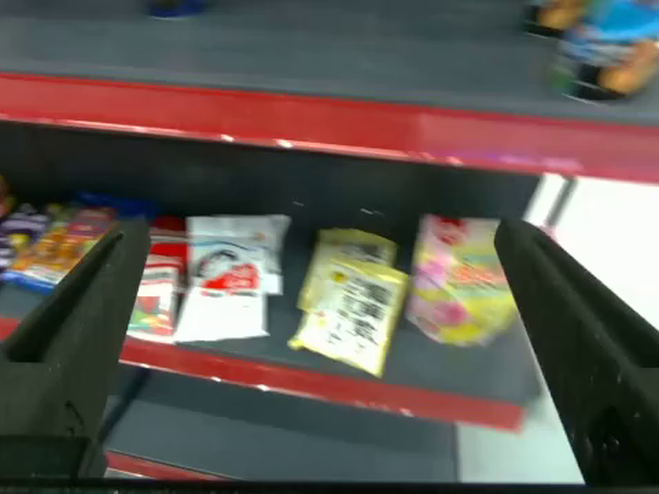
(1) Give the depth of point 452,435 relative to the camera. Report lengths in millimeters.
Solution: That's 997 mm.
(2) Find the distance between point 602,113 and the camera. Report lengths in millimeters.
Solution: It's 349 mm away.
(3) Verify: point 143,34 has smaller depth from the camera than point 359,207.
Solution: yep
